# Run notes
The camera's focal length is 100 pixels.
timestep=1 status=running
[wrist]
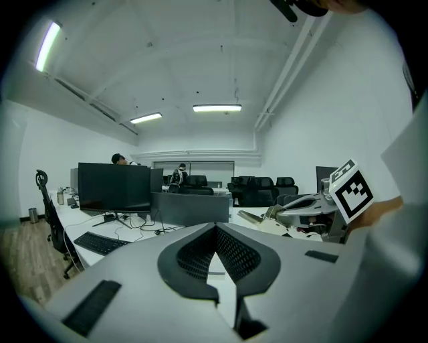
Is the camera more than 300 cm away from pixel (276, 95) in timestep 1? No.
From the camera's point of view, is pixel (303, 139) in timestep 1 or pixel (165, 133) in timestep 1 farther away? Pixel (165, 133) in timestep 1.
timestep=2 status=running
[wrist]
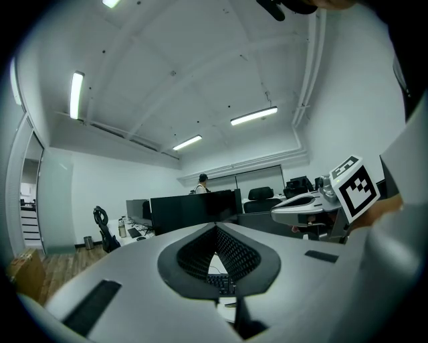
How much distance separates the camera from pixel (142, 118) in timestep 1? 233 cm.
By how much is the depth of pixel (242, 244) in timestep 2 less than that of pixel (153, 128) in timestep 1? 369 cm.
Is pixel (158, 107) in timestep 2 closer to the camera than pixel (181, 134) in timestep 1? Yes.
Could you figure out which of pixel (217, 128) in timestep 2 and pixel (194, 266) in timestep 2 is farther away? Pixel (217, 128) in timestep 2.
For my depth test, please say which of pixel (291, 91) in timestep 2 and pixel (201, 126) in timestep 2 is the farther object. Pixel (201, 126) in timestep 2.
